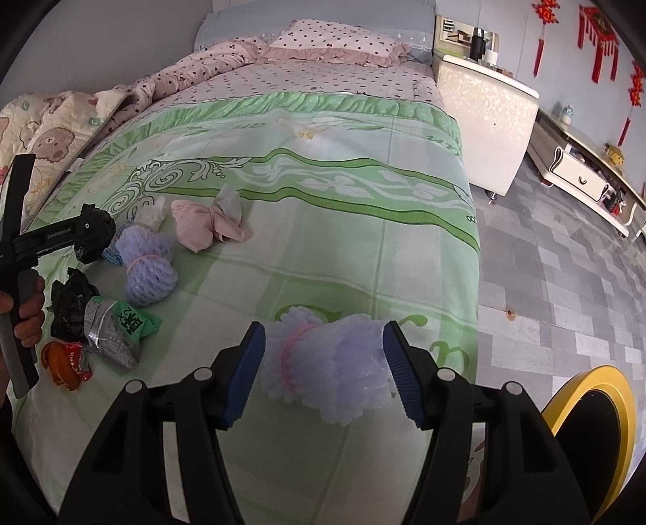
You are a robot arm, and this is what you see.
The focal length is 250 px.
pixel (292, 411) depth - 13 cm
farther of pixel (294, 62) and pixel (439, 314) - pixel (294, 62)
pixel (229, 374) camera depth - 8 cm
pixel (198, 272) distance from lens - 21 cm
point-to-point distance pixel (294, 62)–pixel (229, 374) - 149 cm
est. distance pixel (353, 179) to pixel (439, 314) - 17 cm
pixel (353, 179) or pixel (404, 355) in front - pixel (404, 355)
